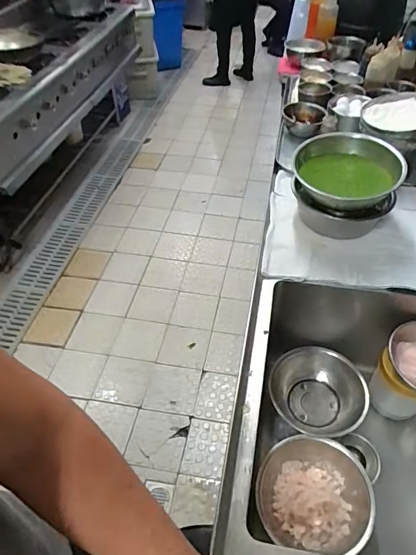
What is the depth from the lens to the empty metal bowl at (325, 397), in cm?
103.7
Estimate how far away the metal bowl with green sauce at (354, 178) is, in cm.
100.3
